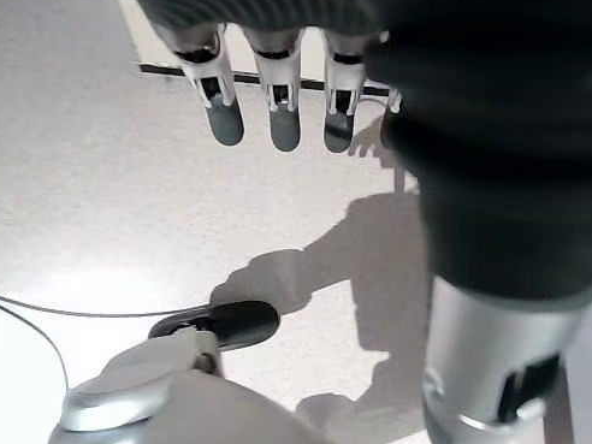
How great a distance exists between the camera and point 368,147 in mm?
675

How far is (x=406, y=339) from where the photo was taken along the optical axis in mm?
631

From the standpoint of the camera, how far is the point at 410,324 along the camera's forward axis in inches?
25.05

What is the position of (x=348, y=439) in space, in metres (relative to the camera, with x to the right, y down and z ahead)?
(0.087, 0.361, 0.590)

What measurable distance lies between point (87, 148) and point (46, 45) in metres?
0.18

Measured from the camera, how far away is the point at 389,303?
636mm

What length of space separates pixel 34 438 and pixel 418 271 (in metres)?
0.65

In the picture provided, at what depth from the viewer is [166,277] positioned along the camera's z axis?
1.912 ft

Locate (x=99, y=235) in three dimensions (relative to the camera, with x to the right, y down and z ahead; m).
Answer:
(-0.302, 0.021, 0.577)

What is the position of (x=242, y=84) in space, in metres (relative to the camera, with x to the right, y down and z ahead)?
(-0.092, -0.238, 0.659)

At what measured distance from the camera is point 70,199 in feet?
1.90

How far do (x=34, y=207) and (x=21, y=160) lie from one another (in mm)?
74

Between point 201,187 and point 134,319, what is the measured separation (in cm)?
23.3

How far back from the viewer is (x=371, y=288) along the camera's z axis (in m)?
0.64

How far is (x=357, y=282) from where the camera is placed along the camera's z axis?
635 mm

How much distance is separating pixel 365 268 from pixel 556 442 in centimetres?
47.3

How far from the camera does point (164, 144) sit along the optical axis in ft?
2.03

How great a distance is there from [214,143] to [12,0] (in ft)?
1.22
